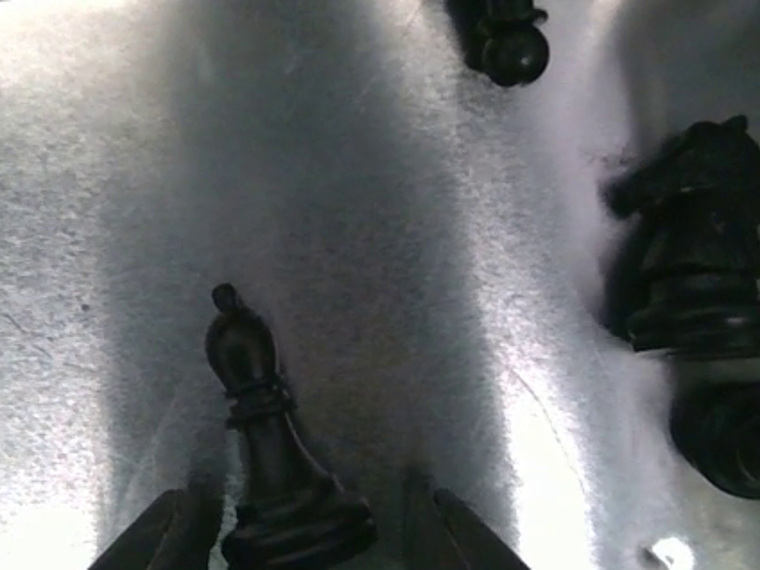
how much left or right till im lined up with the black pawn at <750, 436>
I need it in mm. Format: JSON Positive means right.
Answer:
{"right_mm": 56}
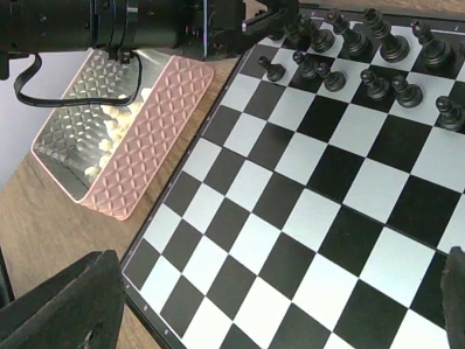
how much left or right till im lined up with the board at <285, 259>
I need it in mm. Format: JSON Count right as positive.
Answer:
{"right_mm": 3}
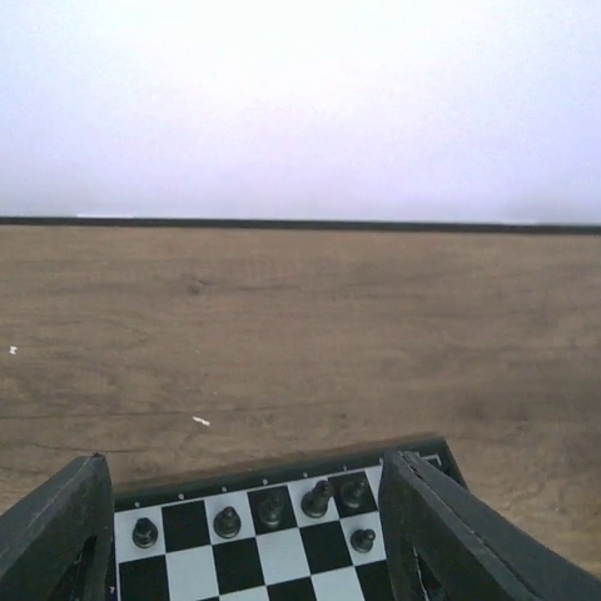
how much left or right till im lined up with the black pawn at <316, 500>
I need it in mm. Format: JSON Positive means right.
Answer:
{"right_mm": 51}
